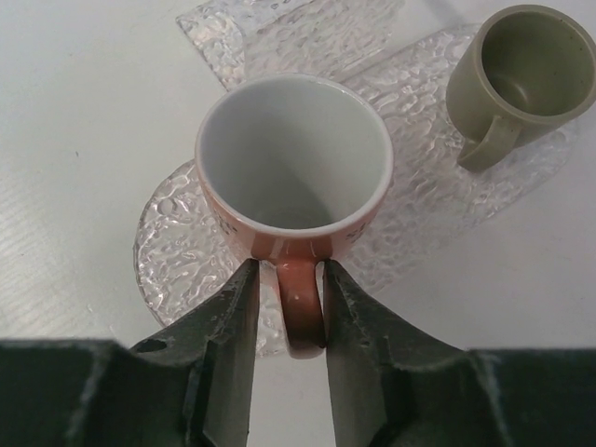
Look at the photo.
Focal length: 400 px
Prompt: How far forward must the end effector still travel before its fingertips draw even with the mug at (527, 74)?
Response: 13 cm

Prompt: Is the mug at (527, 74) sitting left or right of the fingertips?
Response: Right

